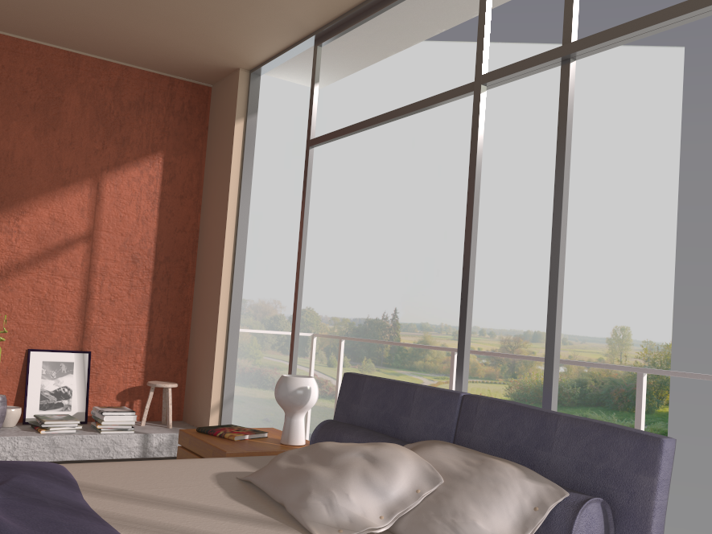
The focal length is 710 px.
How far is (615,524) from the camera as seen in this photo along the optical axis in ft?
6.77

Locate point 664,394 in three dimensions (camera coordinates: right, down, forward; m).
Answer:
(9.12, 3.78, 21.29)

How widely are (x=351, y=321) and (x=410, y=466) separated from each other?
20.2 m

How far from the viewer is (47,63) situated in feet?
17.9

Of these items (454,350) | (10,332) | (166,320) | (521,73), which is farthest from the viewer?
(166,320)

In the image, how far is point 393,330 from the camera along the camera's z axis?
73.0 feet

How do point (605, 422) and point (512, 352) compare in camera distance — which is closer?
point (605, 422)

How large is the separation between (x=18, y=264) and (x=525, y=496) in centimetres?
445

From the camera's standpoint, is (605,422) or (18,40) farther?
(18,40)

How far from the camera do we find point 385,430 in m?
3.03

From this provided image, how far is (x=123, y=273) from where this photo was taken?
225 inches

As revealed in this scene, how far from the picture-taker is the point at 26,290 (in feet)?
17.4

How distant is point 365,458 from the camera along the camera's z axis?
2.34m

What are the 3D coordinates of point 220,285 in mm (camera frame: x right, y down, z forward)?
(-1069, 142, 5581)

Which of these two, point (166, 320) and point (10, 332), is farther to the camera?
point (166, 320)

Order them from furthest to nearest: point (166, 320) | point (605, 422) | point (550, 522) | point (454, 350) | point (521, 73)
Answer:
point (166, 320) → point (454, 350) → point (521, 73) → point (605, 422) → point (550, 522)

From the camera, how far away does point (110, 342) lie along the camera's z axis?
18.5ft

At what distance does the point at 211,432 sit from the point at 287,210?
770 inches

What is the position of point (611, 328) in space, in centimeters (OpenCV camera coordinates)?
(768, 185, 2160)

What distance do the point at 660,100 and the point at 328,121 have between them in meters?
10.2

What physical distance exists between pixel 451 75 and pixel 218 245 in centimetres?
1854

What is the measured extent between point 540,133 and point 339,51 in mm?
18268

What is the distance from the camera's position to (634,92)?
2214 cm
